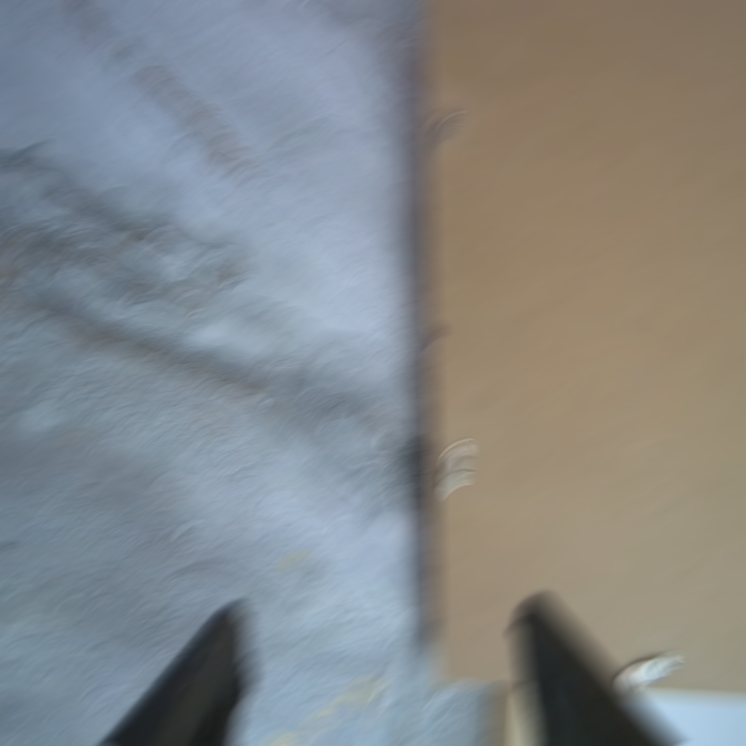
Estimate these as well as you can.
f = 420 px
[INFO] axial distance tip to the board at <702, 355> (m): 0.14
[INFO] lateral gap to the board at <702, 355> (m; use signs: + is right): 0.17
